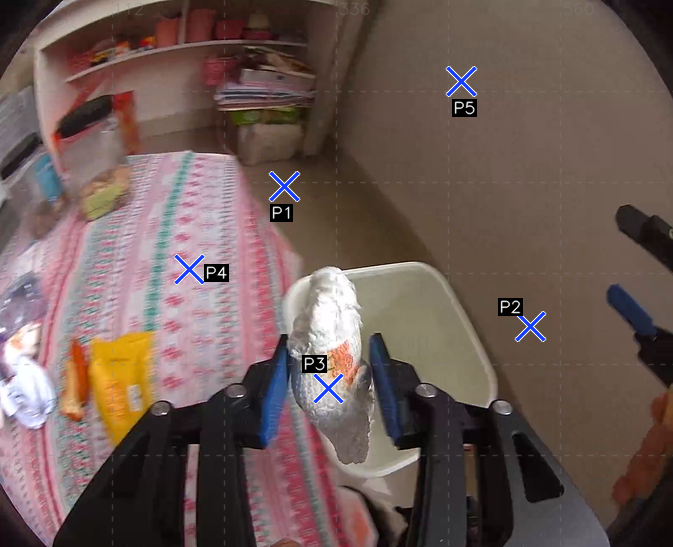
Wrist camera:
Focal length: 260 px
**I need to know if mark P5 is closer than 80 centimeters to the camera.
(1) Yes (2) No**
1

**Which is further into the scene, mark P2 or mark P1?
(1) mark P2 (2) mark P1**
2

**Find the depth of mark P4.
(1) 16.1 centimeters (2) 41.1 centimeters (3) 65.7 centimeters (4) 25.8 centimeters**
4

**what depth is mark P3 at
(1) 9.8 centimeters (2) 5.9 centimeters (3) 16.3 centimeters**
1

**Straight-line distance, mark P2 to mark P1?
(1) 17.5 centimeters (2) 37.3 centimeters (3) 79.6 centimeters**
3

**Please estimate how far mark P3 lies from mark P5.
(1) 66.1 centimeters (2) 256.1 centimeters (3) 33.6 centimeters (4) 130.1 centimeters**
1

